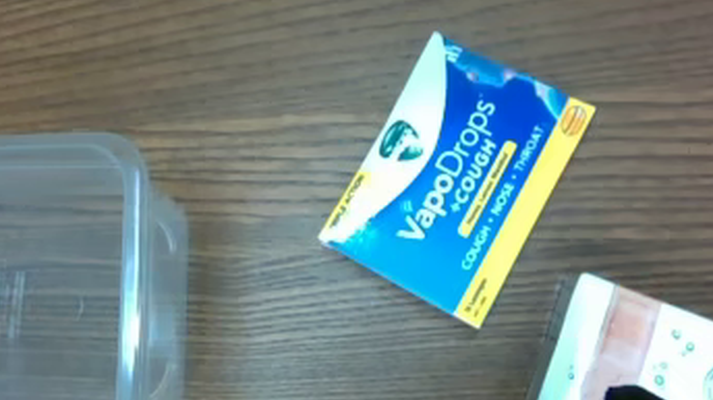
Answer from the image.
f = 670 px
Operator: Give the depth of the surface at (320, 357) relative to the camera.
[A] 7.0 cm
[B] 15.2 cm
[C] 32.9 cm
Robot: [C]
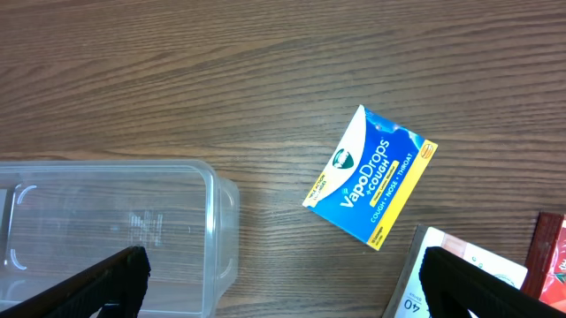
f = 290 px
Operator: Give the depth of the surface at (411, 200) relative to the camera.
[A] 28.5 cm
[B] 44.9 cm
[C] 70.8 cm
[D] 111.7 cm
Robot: [A]
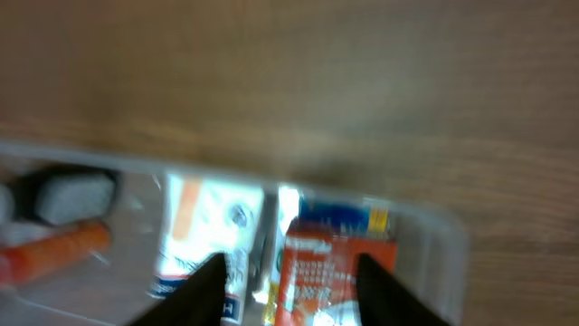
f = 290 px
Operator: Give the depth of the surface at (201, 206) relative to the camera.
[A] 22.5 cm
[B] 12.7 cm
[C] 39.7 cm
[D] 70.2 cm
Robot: [A]
